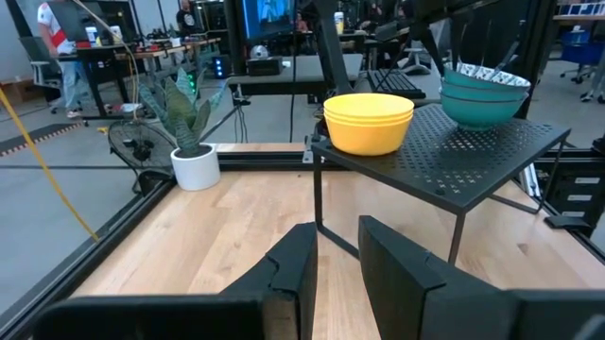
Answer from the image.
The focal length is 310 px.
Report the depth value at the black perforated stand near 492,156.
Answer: 1.3ft
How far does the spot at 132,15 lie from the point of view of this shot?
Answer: 13.5ft
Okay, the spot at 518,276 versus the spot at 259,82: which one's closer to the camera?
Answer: the spot at 518,276
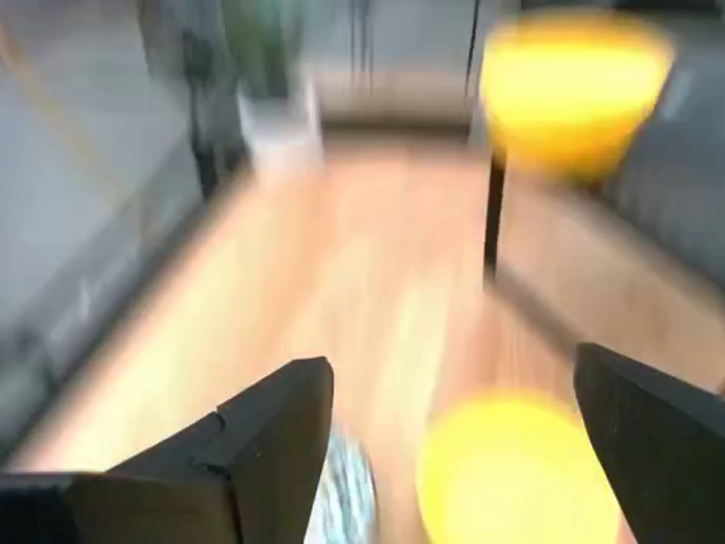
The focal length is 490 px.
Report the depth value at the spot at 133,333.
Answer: 1.6ft
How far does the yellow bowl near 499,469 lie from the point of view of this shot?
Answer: 1.1ft
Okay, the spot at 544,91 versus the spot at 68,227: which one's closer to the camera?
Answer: the spot at 544,91
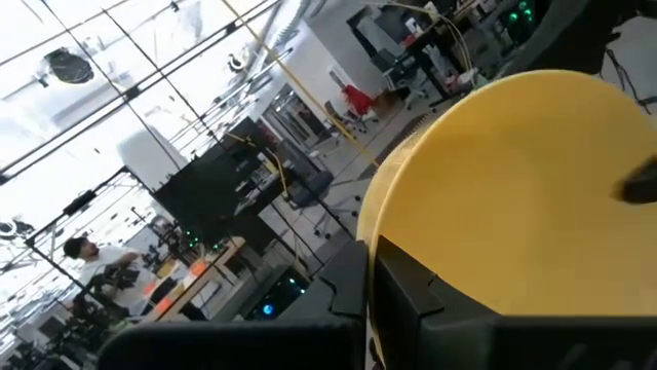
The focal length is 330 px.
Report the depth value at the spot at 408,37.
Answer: 12.8ft
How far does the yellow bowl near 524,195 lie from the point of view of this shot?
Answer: 0.4ft
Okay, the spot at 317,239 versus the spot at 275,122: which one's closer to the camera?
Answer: the spot at 317,239
